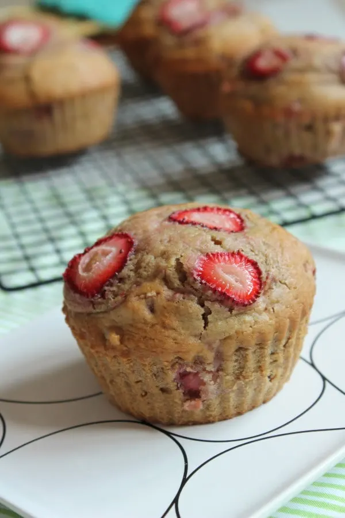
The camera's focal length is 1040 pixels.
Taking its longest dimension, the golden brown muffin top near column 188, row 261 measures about 7 centimeters.
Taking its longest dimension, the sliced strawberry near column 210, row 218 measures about 2 centimeters.
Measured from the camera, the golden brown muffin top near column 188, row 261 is 30 centimeters away.
